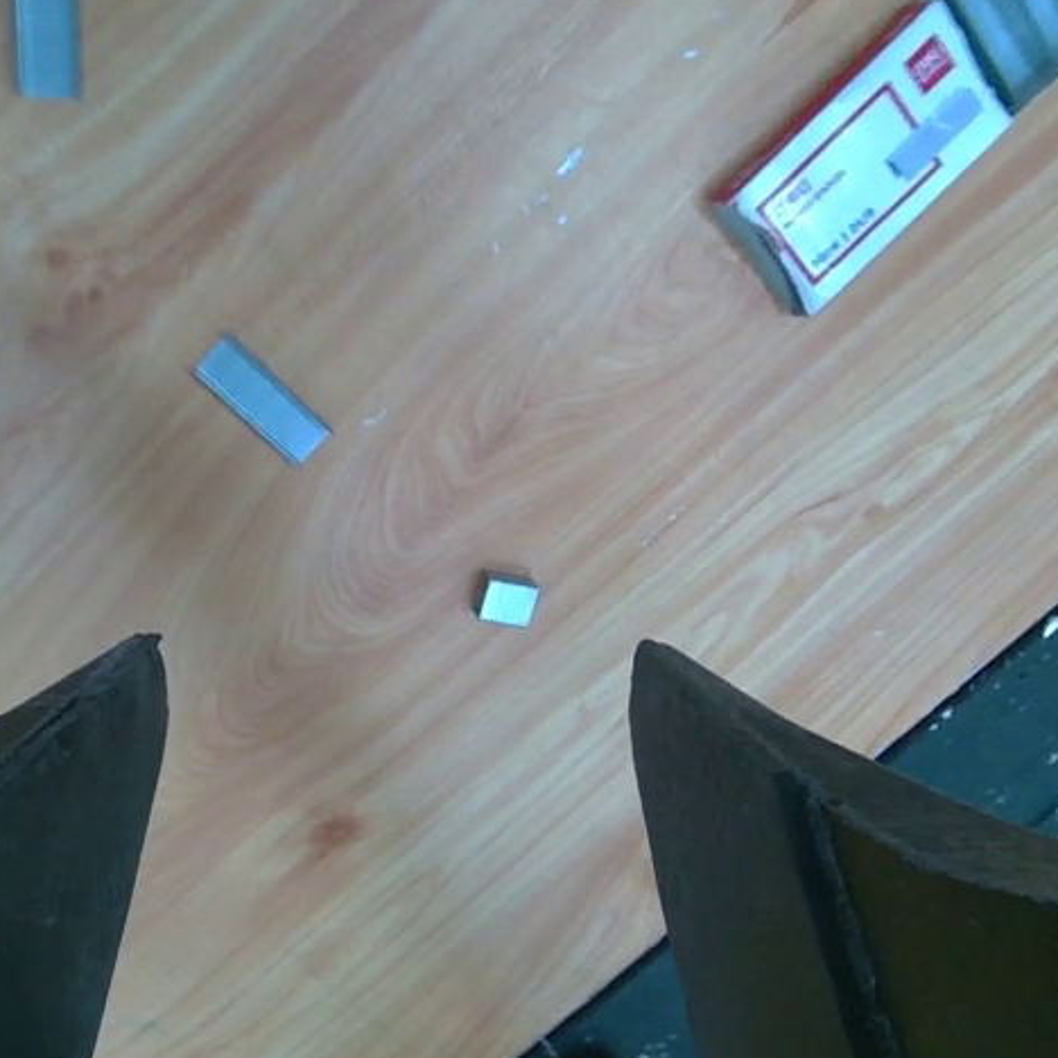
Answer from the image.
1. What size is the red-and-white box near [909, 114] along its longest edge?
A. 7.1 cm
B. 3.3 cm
A
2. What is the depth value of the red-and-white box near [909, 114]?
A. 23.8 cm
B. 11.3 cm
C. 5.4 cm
A
